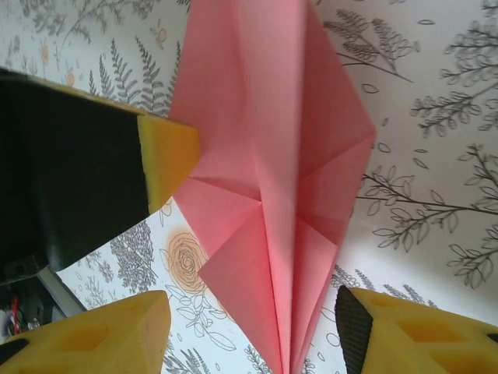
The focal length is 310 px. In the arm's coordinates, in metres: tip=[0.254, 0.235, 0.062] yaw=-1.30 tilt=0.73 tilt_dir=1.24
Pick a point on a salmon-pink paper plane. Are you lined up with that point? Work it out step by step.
Salmon-pink paper plane: pixel (253, 195)
Going straight down, the gripper lands at: (311, 268)
Offset right in the image ≈ -0.029 m
Offset up in the image ≈ 0.029 m
Image right, in the arm's axes = (cos(yaw), sin(yaw)) = (cos(-1.30), sin(-1.30)) = (0.267, -0.964)
Image up, in the arm's axes = (-sin(yaw), cos(yaw)) = (0.964, 0.267)
Move = offset right × image right + offset up × image up = -0.029 × (0.267, -0.964) + 0.029 × (0.964, 0.267) = (0.020, 0.036) m
Target = tip + move = (0.254, 0.235) + (0.020, 0.036) = (0.274, 0.271) m
Length of the move = √(0.020² + 0.036²) = 0.041 m
Lined up (within 0.02 m)? 0.041 ≥ 0.02, so no
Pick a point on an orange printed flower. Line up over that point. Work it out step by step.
Orange printed flower: pixel (185, 256)
Going straight down, the gripper lands at: (311, 268)
Offset right in the image ≈ -0.092 m
Offset up in the image ≈ -0.013 m (as if seen from straight overhead; perspective puts the point's pixel above the landing spot)
Image right, in the arm's axes = (cos(yaw), sin(yaw)) = (cos(-1.30), sin(-1.30)) = (0.267, -0.964)
Image up, in the arm's axes = (-sin(yaw), cos(yaw)) = (0.964, 0.267)
Move = offset right × image right + offset up × image up = -0.092 × (0.267, -0.964) + (-0.013) × (0.964, 0.267) = (-0.037, 0.085) m
Target = tip + move = (0.254, 0.235) + (-0.037, 0.085) = (0.217, 0.320) m
Length of the move = √((-0.037)² + 0.085²) = 0.093 m
Lined up to begin with (within 0.02 m)? 0.093 ≥ 0.02, so no
